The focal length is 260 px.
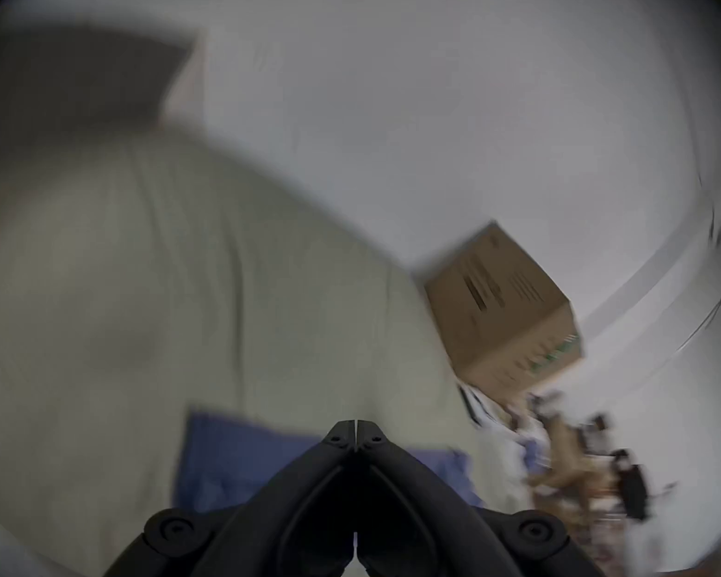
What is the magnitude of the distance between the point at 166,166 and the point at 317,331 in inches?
23.19

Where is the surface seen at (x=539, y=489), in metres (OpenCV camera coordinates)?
(0.931, 1.005, 0.864)

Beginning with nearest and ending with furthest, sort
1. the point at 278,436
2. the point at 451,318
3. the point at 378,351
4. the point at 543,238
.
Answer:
the point at 278,436 < the point at 378,351 < the point at 451,318 < the point at 543,238

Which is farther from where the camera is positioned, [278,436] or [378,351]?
[378,351]

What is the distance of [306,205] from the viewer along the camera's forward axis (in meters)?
0.930

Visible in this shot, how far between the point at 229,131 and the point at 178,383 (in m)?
1.012

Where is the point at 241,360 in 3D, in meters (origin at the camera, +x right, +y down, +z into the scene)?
(-0.174, 0.102, 0.347)

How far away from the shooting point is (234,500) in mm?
205

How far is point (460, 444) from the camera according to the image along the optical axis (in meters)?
0.603

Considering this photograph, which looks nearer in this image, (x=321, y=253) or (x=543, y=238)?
(x=321, y=253)

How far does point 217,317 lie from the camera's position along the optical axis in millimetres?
366

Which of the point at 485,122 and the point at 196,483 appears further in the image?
the point at 485,122

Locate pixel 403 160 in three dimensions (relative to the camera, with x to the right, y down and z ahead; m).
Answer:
(0.177, -0.528, 0.995)

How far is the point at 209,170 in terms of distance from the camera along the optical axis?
644 mm

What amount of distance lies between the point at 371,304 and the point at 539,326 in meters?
0.582

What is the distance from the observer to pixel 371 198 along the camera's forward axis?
1094 mm

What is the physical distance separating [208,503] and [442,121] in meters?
1.248

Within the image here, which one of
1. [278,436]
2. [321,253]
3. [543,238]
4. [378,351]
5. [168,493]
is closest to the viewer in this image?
[168,493]

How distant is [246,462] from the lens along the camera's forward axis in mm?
248

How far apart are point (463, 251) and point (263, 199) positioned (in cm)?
97.5

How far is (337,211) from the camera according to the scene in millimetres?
1120

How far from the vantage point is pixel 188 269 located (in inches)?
15.04

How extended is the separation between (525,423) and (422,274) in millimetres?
932
